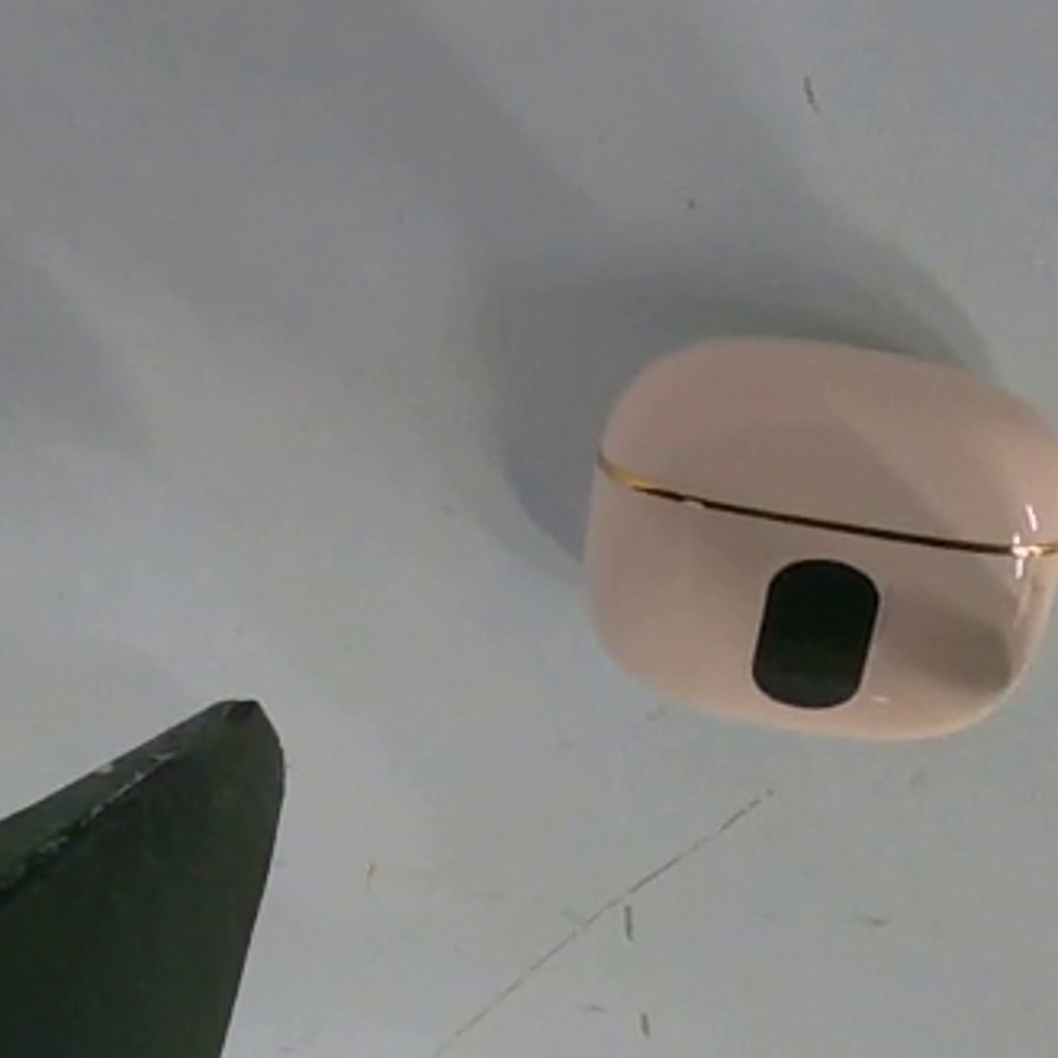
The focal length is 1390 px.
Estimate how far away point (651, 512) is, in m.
0.153
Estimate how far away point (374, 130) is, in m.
0.155
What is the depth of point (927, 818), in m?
0.188
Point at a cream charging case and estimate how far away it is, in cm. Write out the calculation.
Location: (828, 516)
Edges: (592, 499), (1055, 576)
Size in pixels = √((1055 − 592)² + (576 − 499)²) = 469 px
Real size ≈ 5.2 cm
Distance = focal length × real size / size in pixels = 1390 × 5.2 / 469 = 15.4 cm
